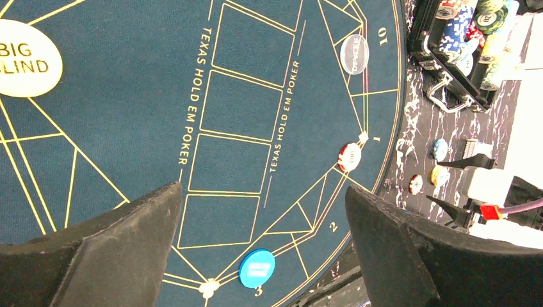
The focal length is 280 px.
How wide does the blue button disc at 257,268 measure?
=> Around 51 millimetres, I'd say.
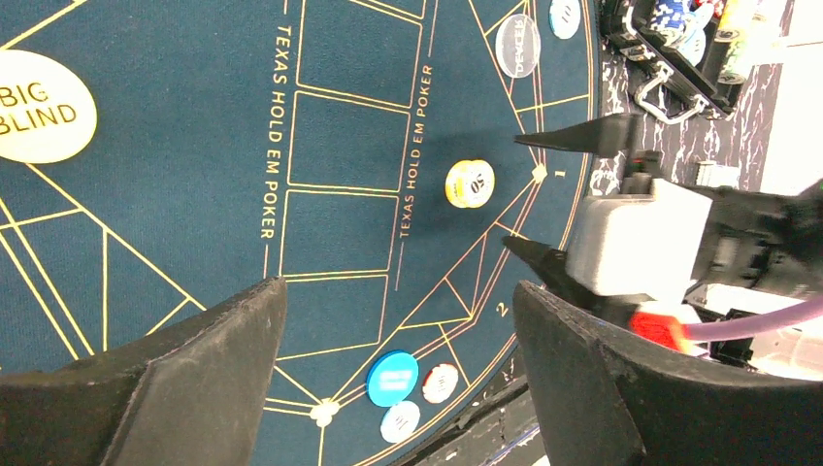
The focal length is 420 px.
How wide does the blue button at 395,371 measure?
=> Around 50 millimetres, I'd say.
